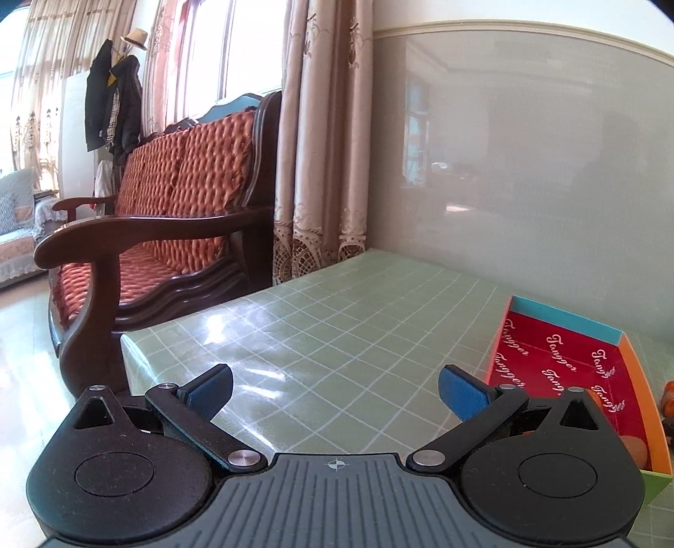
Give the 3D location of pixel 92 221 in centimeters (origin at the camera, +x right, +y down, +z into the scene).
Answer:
(-44.2, -12.7, 43.3)

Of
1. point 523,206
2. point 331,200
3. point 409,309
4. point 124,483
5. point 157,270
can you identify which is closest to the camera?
point 124,483

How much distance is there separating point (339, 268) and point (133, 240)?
40.3 cm

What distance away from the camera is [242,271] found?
0.789m

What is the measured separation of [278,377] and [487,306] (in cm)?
33.1

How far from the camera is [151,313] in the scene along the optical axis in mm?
613

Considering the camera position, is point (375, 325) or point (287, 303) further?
point (287, 303)

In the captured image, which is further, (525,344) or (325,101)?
(325,101)

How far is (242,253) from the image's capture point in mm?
759

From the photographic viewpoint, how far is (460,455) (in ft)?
0.199

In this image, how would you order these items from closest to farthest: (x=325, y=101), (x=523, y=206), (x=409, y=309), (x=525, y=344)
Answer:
(x=525, y=344) < (x=409, y=309) < (x=523, y=206) < (x=325, y=101)

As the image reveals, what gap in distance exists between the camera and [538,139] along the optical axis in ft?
1.467

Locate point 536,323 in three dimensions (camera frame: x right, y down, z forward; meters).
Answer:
(0.244, 0.038, 0.328)

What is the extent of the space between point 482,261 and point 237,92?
3.913ft

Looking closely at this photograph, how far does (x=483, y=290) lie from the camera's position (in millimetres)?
500

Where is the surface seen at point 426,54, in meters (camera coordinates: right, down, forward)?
(0.195, -0.518, 0.525)

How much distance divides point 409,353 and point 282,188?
0.482 meters

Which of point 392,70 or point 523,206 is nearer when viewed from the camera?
point 523,206

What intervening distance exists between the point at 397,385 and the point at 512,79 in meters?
0.594

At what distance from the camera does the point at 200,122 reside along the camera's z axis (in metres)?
1.004

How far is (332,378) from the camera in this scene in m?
0.279

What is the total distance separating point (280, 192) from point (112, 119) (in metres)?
1.717

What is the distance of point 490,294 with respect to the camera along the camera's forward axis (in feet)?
1.593
